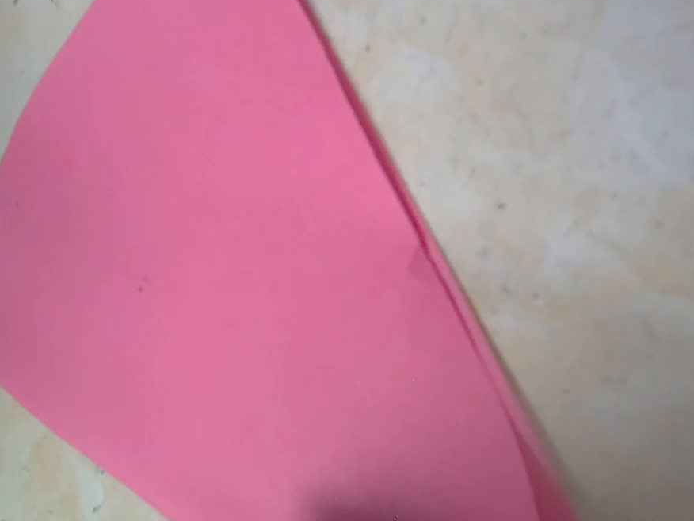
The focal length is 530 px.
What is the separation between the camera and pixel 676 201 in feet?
0.232

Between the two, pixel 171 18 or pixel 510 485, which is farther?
pixel 171 18

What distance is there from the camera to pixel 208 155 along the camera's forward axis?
10.8cm

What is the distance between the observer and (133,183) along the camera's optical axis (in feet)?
0.394

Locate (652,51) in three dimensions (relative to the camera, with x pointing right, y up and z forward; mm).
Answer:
(39, 25, 72)

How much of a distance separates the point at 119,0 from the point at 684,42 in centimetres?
11.3

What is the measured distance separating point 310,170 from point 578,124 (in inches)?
1.72

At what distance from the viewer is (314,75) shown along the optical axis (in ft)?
0.314

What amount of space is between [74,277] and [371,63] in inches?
3.67

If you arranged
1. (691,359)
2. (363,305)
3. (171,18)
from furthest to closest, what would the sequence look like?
1. (171,18)
2. (363,305)
3. (691,359)

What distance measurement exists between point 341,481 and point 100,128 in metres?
0.095

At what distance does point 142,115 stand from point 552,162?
8.7 centimetres

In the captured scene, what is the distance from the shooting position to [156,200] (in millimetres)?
116

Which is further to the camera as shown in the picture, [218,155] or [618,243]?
[218,155]

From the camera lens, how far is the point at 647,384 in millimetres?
72

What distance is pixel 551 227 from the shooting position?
0.078m

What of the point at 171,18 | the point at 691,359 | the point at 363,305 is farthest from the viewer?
the point at 171,18

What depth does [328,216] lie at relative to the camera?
9.4cm

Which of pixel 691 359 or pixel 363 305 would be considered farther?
pixel 363 305

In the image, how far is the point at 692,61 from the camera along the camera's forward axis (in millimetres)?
70

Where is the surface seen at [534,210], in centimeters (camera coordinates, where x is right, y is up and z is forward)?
(2.7, 0.7, 7.9)

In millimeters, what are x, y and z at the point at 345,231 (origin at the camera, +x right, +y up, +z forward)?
(-1, 5, 92)

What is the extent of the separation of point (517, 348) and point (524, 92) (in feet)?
0.114
